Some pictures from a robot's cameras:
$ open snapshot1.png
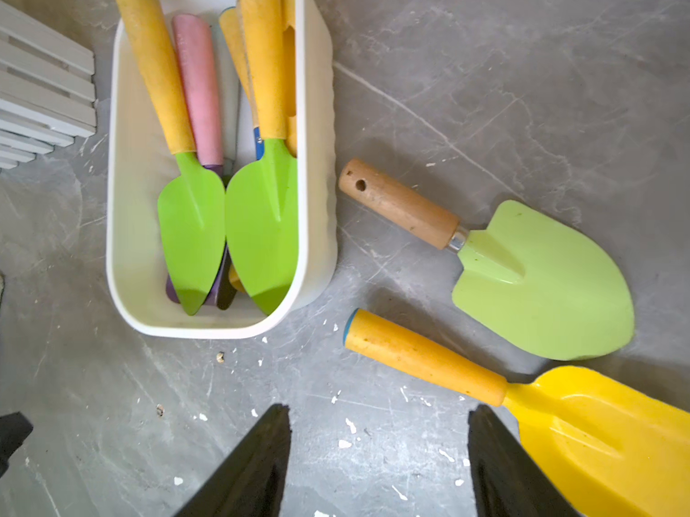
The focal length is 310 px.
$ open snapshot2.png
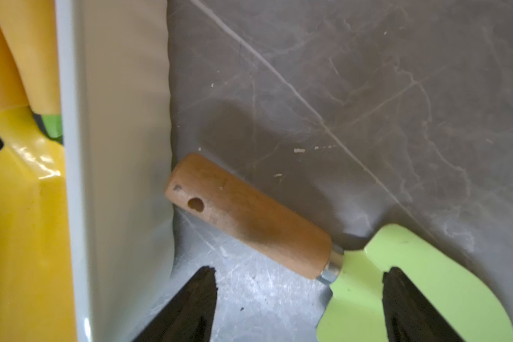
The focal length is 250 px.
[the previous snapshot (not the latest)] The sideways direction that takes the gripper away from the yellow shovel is left.
